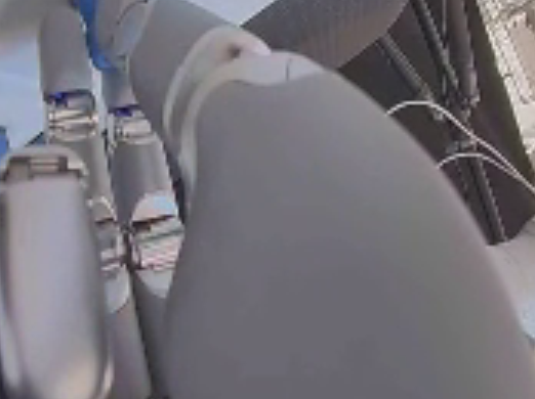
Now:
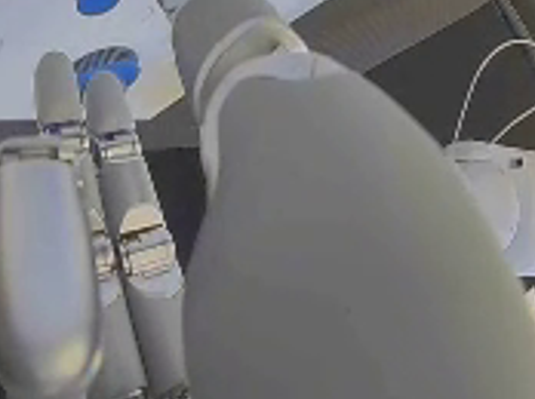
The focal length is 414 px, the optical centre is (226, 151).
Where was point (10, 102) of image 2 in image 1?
out of view
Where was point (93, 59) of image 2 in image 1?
out of view
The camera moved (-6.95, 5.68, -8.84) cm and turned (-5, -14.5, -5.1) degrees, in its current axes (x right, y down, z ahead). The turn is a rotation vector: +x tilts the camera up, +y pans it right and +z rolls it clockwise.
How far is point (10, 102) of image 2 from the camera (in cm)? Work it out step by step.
Same point in image 1: out of view, so can't triangulate
Estimated depth ≈ 27.8 cm
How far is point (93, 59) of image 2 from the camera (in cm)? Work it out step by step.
Same point in image 1: out of view, so can't triangulate
Estimated depth ≈ 27.3 cm
